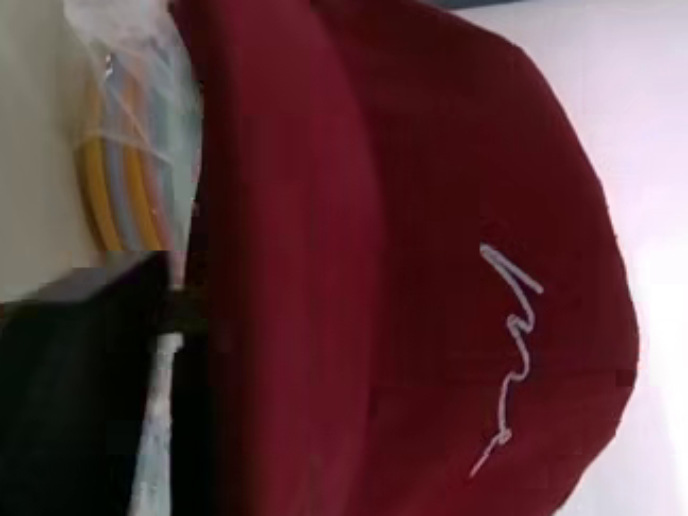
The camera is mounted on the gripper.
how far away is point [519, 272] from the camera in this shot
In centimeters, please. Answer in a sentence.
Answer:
In this image, the depth of point [519, 272] is roughly 16 centimeters.
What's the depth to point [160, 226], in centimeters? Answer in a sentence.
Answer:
Seen from the camera, point [160, 226] lies at a depth of 49 centimeters.
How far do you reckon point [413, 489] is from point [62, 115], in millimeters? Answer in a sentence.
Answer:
Measured in 3D, the distance from point [413, 489] to point [62, 115] is 425 millimeters.
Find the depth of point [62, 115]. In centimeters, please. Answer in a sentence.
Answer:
From the lens, point [62, 115] is about 50 centimeters away.
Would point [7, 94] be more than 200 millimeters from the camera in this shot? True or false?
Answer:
true
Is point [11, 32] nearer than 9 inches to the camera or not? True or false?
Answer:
false
